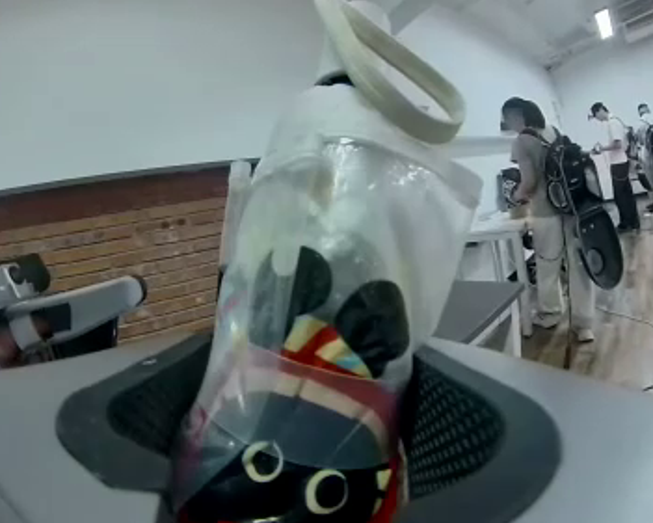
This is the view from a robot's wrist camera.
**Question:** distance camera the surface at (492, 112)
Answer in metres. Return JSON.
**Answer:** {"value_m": 2.4}

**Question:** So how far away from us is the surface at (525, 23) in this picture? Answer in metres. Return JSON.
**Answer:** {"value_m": 2.4}

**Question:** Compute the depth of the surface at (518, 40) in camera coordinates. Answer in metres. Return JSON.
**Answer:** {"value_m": 2.9}

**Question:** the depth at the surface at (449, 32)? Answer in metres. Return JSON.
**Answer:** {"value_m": 2.1}

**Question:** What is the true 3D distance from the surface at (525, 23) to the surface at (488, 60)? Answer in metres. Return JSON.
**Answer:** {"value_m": 1.1}

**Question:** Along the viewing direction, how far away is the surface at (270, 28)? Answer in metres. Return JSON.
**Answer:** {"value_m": 1.2}

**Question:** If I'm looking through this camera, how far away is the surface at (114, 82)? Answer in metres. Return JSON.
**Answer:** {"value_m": 0.8}

